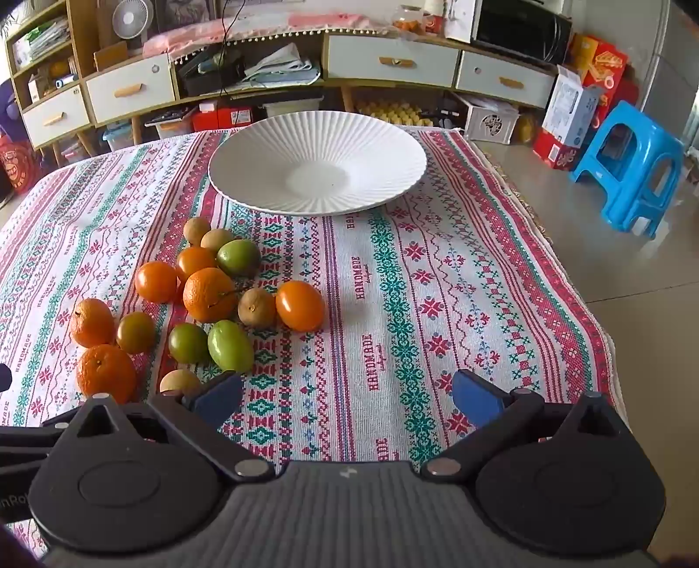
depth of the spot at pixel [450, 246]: 10.3 inches
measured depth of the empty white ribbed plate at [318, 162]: 13.4 inches
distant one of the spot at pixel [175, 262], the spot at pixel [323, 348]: the spot at pixel [175, 262]
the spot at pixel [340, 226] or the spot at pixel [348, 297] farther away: the spot at pixel [340, 226]
